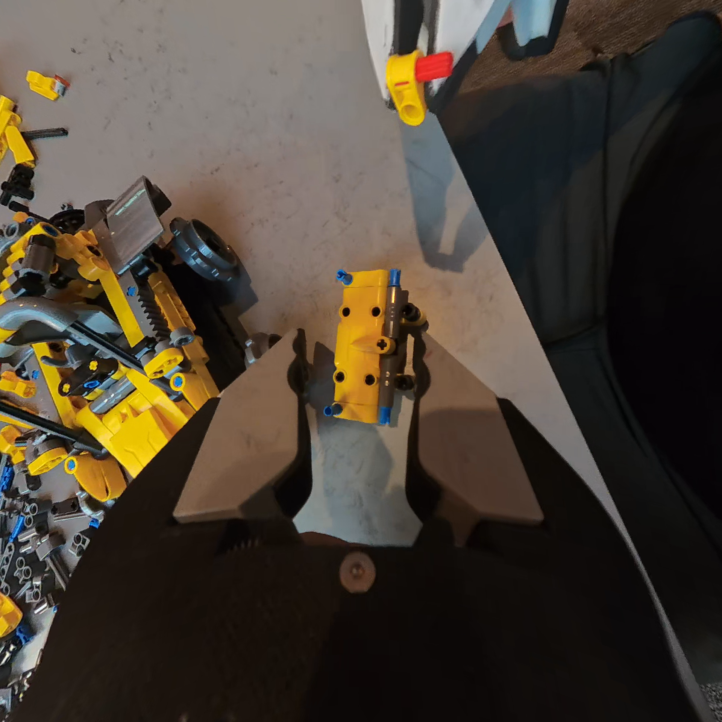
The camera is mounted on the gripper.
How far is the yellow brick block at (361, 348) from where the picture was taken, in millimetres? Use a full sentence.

Looking through the camera, the yellow brick block at (361, 348) is about 141 mm away.

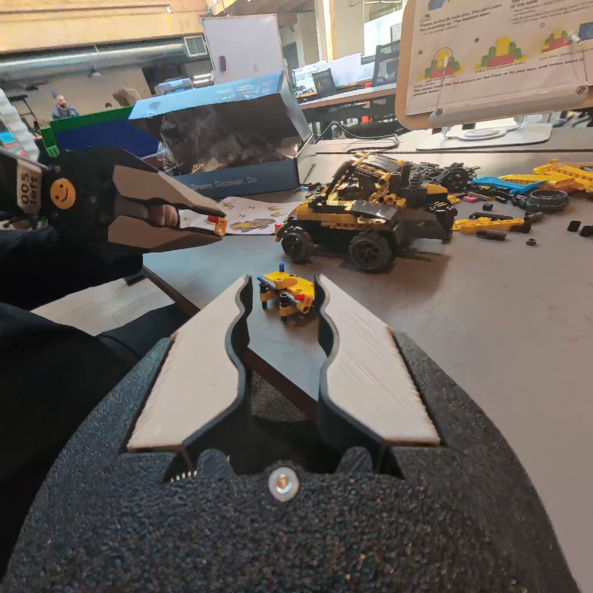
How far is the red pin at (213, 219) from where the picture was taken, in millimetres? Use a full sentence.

Looking through the camera, the red pin at (213, 219) is about 238 mm away.

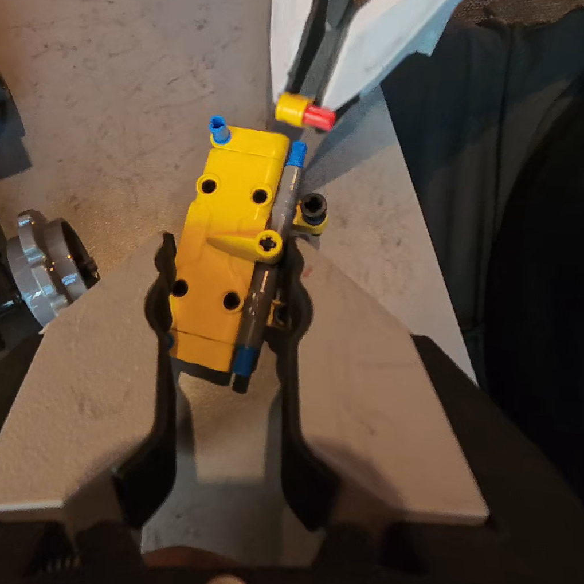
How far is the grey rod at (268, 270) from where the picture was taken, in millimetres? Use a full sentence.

Looking through the camera, the grey rod at (268, 270) is about 132 mm away.

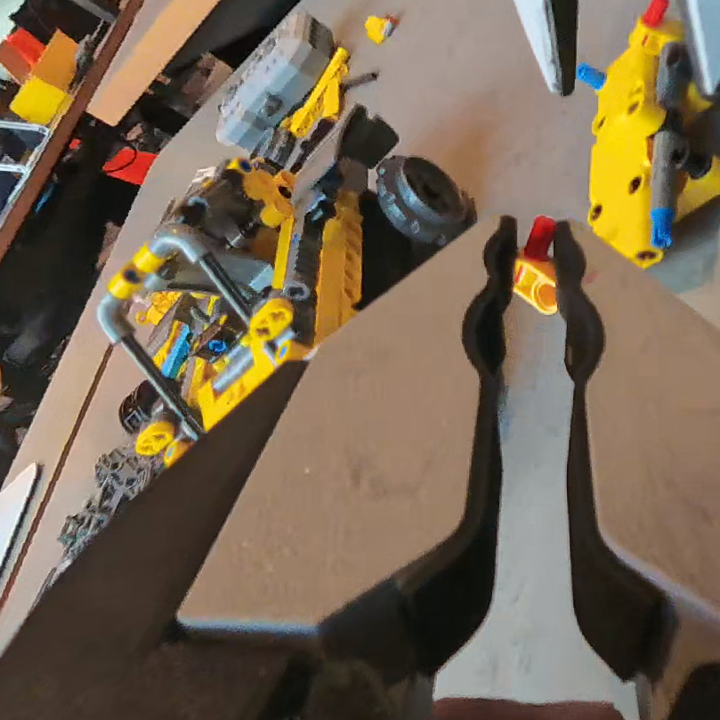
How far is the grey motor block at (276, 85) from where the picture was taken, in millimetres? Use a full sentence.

Looking through the camera, the grey motor block at (276, 85) is about 493 mm away.

